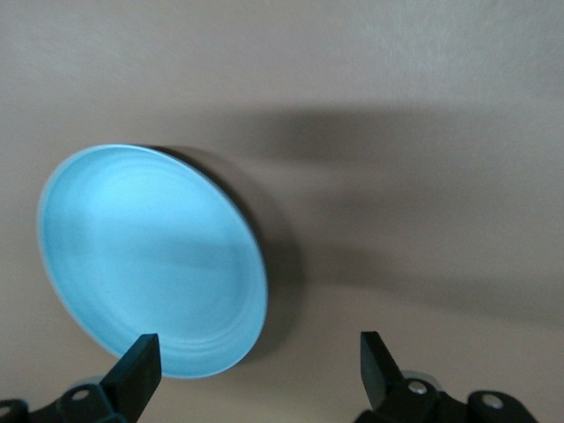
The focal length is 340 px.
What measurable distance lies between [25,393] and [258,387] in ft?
1.065

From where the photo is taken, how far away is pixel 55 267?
29.7cm

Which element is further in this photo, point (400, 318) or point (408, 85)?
point (400, 318)

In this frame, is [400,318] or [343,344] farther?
[343,344]

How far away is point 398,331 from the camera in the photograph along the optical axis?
244 mm

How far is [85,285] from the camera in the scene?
12.14 inches

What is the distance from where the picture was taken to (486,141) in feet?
0.617

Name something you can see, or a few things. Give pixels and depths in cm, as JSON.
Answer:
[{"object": "blue plate", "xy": [149, 255], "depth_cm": 28.3}]

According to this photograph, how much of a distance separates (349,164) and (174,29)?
5.55 inches

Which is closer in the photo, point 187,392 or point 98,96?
point 98,96

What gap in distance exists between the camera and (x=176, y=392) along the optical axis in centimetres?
33.7

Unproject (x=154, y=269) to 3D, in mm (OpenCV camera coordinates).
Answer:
(-109, 47, 286)

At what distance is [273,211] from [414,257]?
9.9 centimetres

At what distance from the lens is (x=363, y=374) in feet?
0.472

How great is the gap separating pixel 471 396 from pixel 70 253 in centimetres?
31.5

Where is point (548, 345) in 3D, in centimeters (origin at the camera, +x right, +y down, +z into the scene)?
(16.9, 8.5, 21.7)

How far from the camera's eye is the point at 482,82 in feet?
0.588

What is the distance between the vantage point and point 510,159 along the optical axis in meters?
0.187
